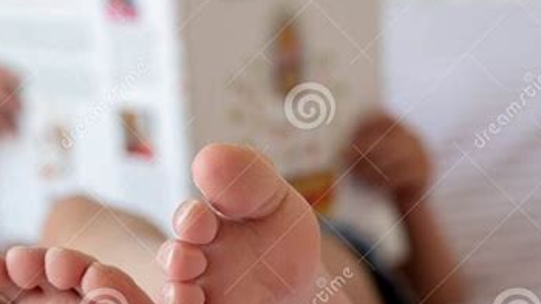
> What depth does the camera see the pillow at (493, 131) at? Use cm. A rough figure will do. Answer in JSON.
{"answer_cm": 195}
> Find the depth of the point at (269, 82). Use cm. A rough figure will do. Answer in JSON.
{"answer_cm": 173}
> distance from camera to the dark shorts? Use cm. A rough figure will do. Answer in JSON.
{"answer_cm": 171}
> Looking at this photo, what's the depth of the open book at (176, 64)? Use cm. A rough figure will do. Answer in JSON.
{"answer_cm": 167}
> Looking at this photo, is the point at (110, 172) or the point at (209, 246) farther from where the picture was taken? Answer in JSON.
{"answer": "point at (110, 172)"}
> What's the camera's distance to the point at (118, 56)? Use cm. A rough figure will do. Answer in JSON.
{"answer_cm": 171}
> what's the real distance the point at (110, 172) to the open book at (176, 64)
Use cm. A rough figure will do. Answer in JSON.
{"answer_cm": 12}
